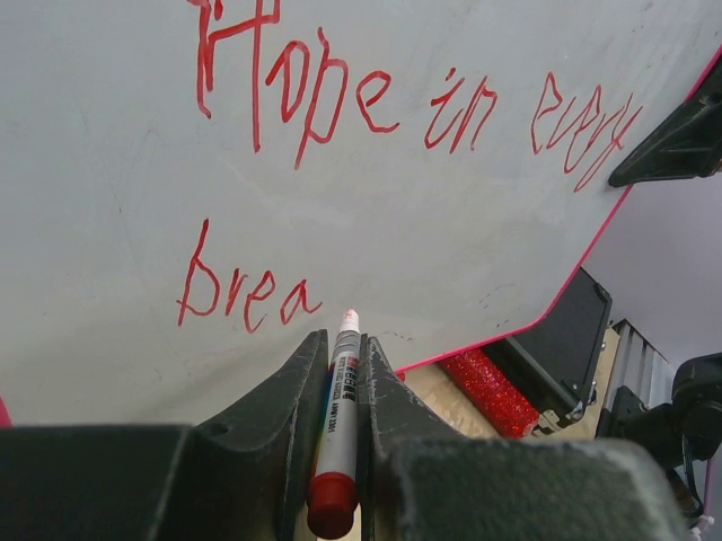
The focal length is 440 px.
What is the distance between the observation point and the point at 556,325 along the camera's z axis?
1.635 ft

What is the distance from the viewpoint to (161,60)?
0.133m

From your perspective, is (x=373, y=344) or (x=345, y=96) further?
(x=345, y=96)

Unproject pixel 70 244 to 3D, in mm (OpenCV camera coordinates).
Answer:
(-104, -11, 152)

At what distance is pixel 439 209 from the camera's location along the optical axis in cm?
24.6

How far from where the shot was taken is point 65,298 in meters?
0.163

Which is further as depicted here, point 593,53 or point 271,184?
point 593,53

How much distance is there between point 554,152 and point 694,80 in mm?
130

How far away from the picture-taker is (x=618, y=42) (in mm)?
236

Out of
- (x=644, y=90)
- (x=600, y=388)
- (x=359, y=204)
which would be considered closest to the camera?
(x=359, y=204)

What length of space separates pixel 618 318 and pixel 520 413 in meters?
0.466

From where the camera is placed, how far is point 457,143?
22.1cm

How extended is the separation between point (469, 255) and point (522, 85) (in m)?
0.111

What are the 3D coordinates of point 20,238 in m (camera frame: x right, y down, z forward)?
(-0.114, -0.012, 0.142)

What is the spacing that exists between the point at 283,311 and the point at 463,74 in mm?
144

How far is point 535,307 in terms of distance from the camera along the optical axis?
0.406 meters

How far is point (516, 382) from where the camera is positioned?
433 mm

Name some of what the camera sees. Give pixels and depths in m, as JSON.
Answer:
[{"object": "red marker", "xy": [341, 407], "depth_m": 0.103}]
